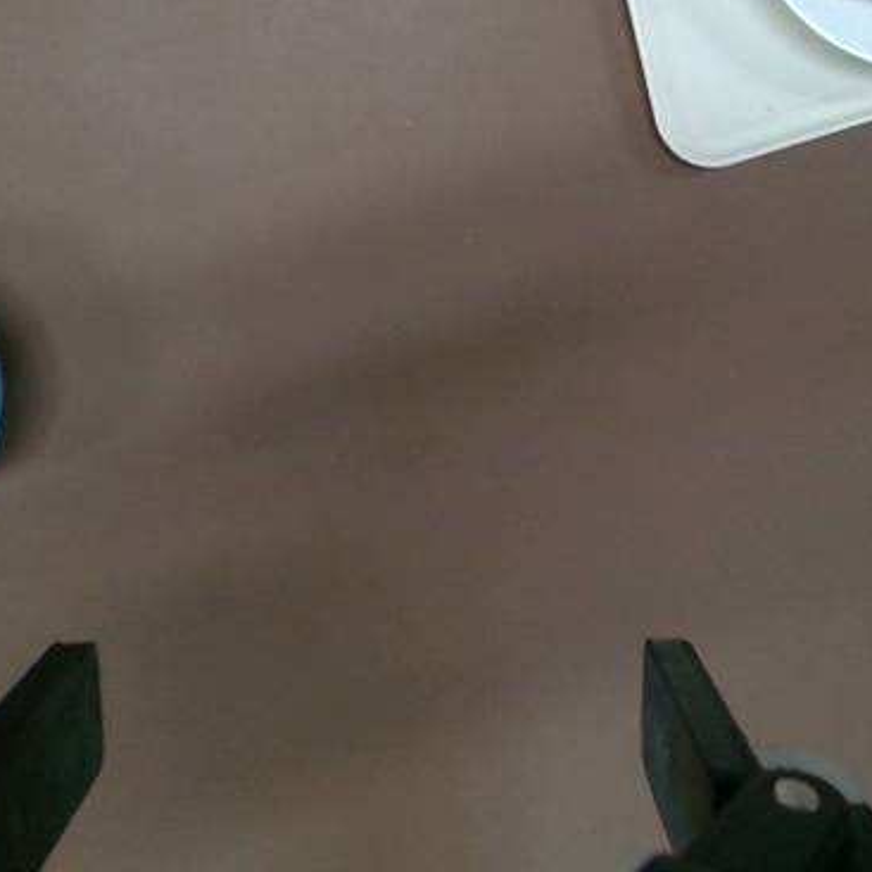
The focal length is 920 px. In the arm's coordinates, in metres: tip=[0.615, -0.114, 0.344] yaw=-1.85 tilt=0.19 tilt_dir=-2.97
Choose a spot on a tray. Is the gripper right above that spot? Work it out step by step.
Tray: pixel (744, 86)
Where the gripper would land: (359, 266)
Offset right in the picture ≈ 0.209 m
Offset up in the picture ≈ 0.090 m
Picture right, in the arm's axes = (cos(yaw), sin(yaw)) = (cos(-1.85), sin(-1.85)) = (-0.276, -0.961)
Picture up, in the arm's axes = (-sin(yaw), cos(yaw)) = (0.961, -0.276)
Move = offset right * picture right + offset up * picture up = 0.209 * (-0.276, -0.961) + 0.090 * (0.961, -0.276) = (0.029, -0.226) m
Goal = tip + move = (0.615, -0.114) + (0.029, -0.226) = (0.644, -0.340) m
Length of the move = sqrt(0.029^2 + (-0.226)^2) = 0.228 m
Lined up (within 0.02 m)? 0.228 >= 0.02, so no
